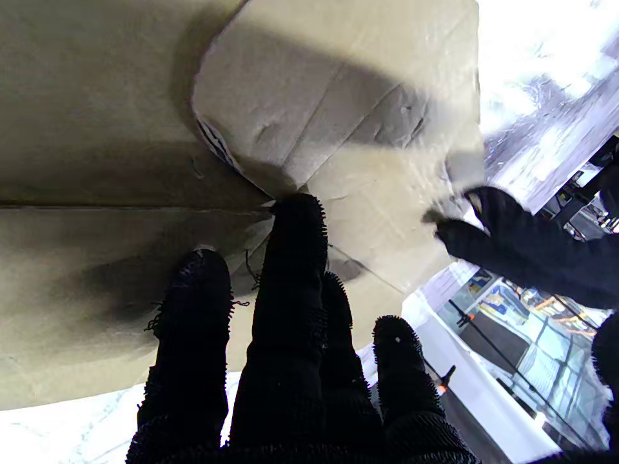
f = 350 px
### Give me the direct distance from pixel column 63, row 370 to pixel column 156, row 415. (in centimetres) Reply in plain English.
Measured in 3D, the distance from pixel column 63, row 370 to pixel column 156, row 415 is 6.8cm.

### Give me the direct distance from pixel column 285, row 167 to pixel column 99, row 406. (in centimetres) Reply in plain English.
Measured in 3D, the distance from pixel column 285, row 167 to pixel column 99, row 406 is 14.2cm.

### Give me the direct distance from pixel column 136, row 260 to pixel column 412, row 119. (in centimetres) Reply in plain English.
Measured in 3D, the distance from pixel column 136, row 260 to pixel column 412, row 119 is 10.6cm.

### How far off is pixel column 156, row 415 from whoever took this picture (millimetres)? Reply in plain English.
The camera is separated from pixel column 156, row 415 by 84mm.

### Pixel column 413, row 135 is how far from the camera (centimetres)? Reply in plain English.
Looking through the camera, pixel column 413, row 135 is about 13.9cm away.

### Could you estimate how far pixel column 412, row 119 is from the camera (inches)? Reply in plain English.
In this image, the depth of pixel column 412, row 119 is roughly 5.1in.

